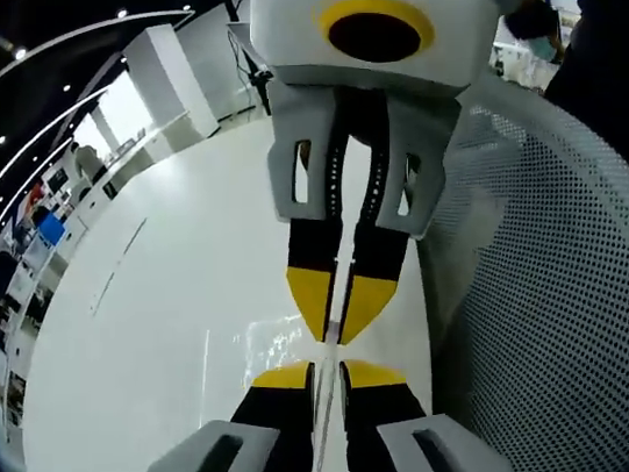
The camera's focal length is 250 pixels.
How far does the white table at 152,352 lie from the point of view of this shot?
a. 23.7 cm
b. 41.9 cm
a.
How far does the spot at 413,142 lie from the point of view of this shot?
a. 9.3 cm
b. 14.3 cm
a.
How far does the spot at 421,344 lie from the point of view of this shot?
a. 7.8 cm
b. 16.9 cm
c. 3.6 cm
b.
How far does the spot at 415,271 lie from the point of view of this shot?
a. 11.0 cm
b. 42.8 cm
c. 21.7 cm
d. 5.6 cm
c.
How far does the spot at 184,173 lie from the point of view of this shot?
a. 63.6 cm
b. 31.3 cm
a.
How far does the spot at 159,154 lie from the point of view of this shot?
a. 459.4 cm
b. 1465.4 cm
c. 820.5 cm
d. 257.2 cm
d.
